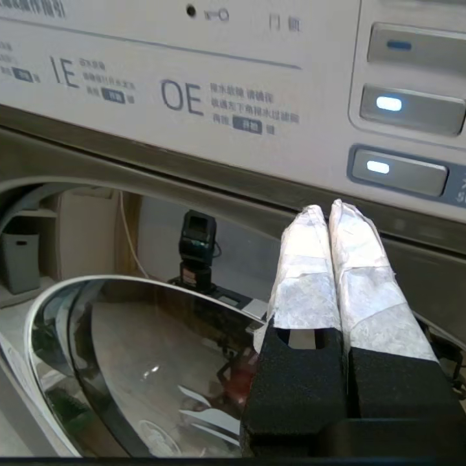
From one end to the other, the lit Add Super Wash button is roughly 31 mm.
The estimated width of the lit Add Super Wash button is 11 mm.
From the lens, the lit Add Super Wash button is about 127 mm away.
